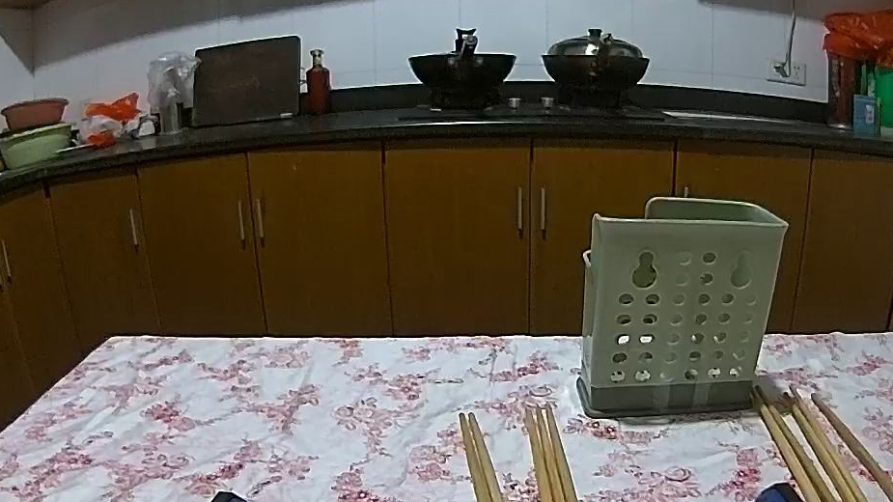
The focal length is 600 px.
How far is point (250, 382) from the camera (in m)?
0.460
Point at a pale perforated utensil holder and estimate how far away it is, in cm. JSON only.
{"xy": [680, 282], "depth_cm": 38.2}
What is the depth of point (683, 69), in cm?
192.7
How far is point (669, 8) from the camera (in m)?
1.849
